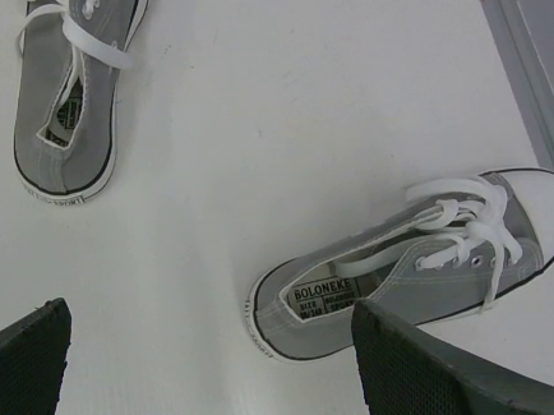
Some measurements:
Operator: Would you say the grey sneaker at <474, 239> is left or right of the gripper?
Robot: right
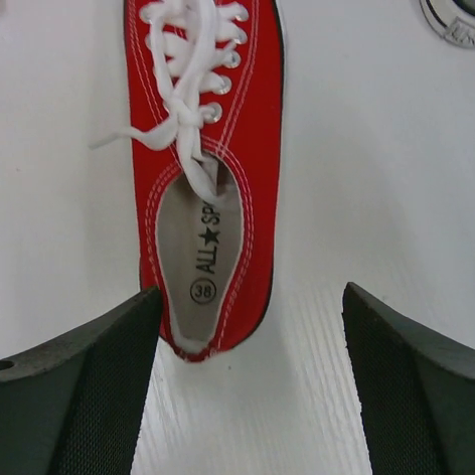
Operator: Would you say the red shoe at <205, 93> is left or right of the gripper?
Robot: left
